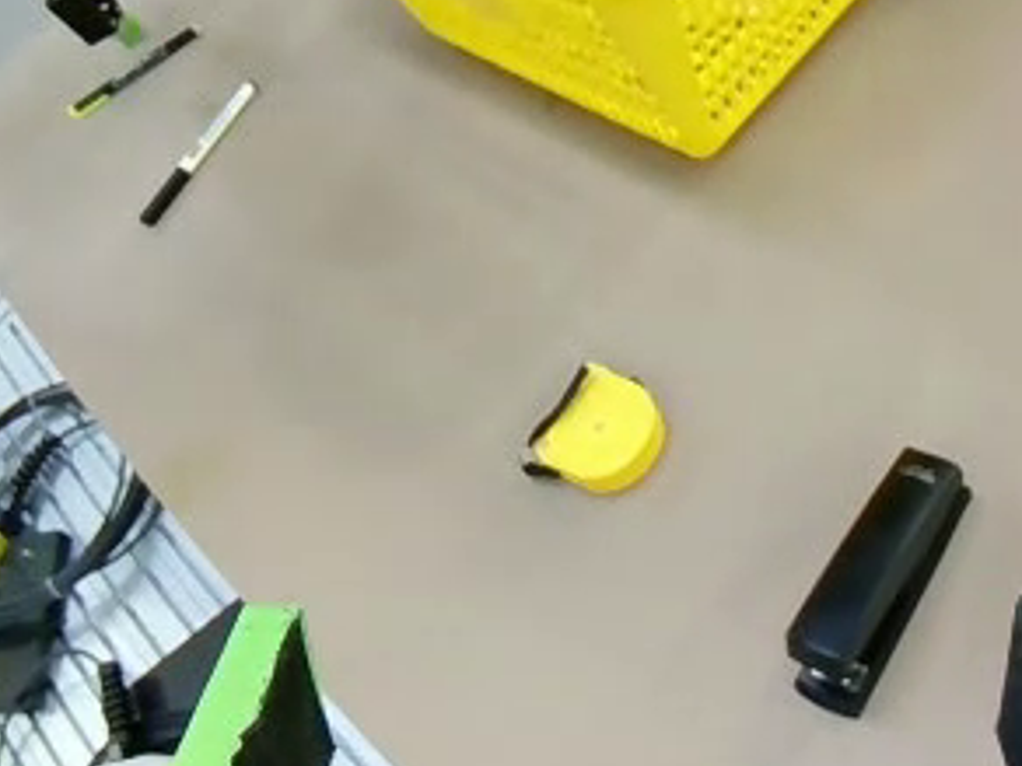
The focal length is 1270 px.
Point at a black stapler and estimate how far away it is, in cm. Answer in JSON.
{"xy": [841, 638], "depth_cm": 50.0}
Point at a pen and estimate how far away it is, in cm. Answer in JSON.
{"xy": [190, 166], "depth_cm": 89.9}
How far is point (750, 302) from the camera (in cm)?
67.1
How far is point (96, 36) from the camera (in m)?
0.915
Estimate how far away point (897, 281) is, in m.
0.649
